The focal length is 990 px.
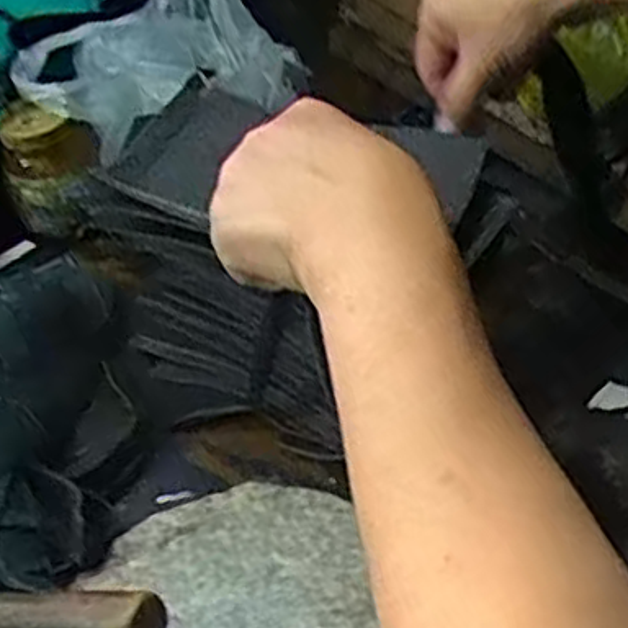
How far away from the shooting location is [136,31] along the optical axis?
0.74 m

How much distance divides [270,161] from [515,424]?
15.3cm

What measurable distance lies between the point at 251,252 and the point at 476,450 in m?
0.14

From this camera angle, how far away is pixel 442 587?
10.17 inches

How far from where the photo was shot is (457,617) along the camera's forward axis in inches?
9.83

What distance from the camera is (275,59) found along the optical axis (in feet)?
2.61

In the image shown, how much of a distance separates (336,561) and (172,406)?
0.16m

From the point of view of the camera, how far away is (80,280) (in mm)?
730

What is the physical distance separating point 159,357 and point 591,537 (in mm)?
419

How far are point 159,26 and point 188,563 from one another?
43.4 cm

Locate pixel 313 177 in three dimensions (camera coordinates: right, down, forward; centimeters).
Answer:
(0.0, -5.1, 37.6)

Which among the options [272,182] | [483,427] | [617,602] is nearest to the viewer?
[617,602]

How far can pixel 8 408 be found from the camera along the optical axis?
0.57m

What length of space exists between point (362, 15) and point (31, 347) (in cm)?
112.0

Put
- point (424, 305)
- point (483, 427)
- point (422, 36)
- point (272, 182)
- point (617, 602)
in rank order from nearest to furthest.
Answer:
point (617, 602)
point (483, 427)
point (424, 305)
point (272, 182)
point (422, 36)

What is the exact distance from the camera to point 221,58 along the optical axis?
29.73 inches

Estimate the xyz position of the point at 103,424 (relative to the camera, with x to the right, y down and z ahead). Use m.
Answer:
(-0.125, 0.066, 0.591)

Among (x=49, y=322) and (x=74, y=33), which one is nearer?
(x=49, y=322)

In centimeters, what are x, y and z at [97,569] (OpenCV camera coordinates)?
(-11.2, 13.2, 51.0)

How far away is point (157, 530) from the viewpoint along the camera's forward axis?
527 millimetres

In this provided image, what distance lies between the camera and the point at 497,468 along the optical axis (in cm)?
27.9

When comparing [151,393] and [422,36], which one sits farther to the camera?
[151,393]

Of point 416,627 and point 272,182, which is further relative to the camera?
point 272,182
